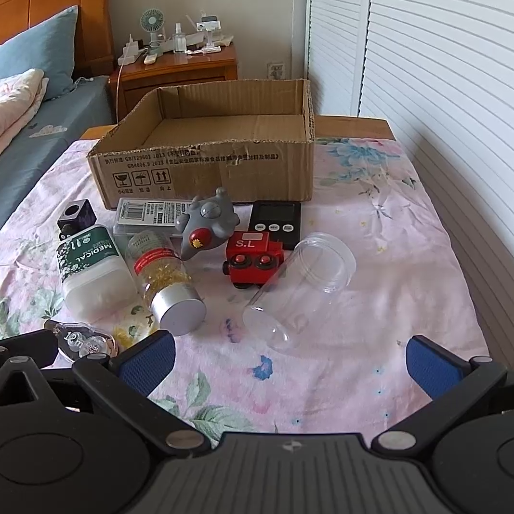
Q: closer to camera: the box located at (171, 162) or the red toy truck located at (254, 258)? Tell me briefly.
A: the red toy truck
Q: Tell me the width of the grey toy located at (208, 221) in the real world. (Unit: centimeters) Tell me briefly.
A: Close to 5.3 cm.
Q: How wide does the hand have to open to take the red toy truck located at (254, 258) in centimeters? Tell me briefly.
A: Just about 4.8 cm.
